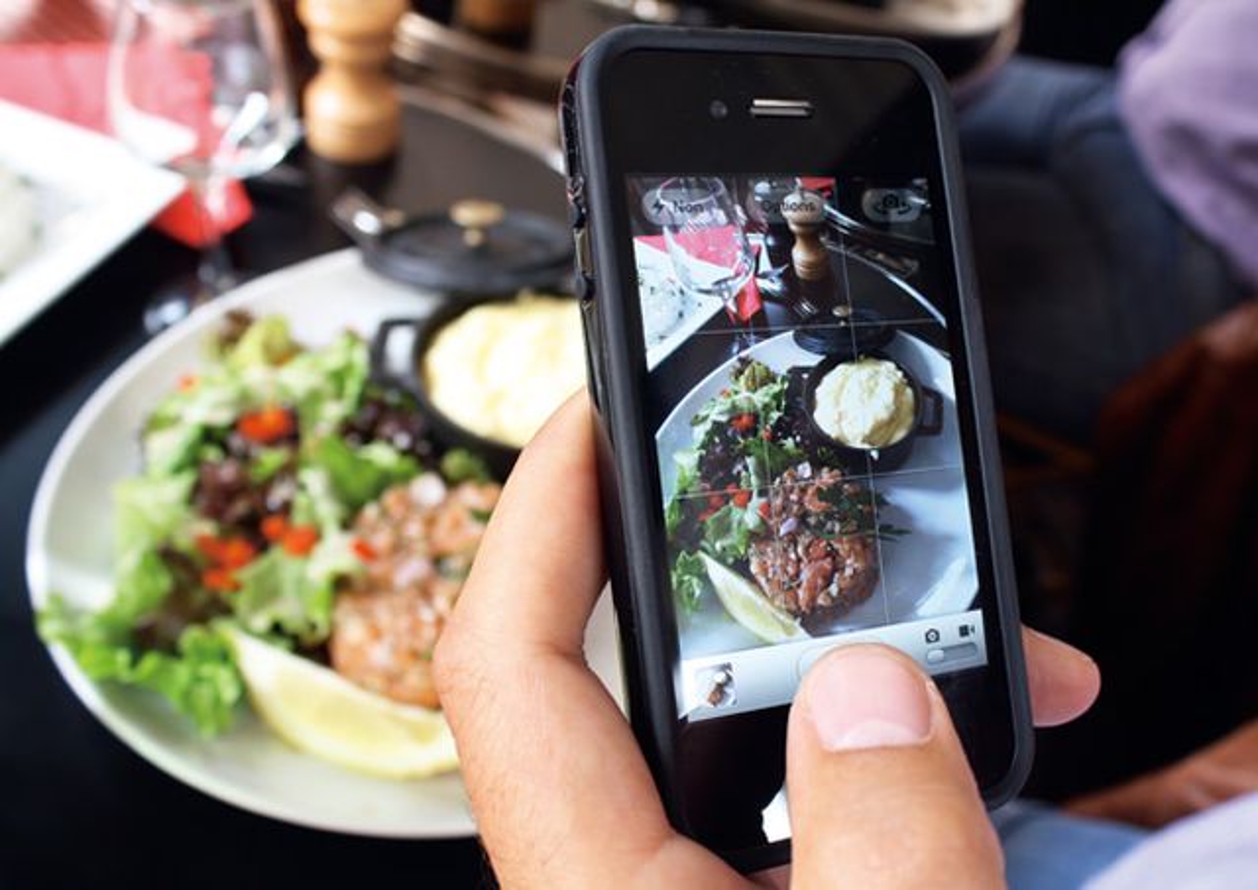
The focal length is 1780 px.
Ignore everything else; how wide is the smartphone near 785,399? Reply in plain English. 5.6 centimetres, roughly.
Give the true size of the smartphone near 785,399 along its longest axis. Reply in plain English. About 11.7 centimetres.
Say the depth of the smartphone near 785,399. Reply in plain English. The depth is 25.3 centimetres.
